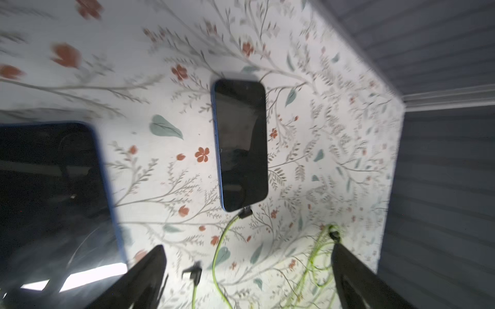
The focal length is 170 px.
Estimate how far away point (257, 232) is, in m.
0.248
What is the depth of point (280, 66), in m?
0.242
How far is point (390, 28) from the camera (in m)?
0.330
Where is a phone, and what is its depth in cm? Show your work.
Location: (238, 97)
Edges: (238, 80), (242, 207)
Apparent span = sqrt((242 - 238)^2 + (207 - 80)^2) = 127 px
True span: about 14.4 cm
Depth = focal length * true span / apparent span = 170 * 14.4 / 127 = 19.3 cm
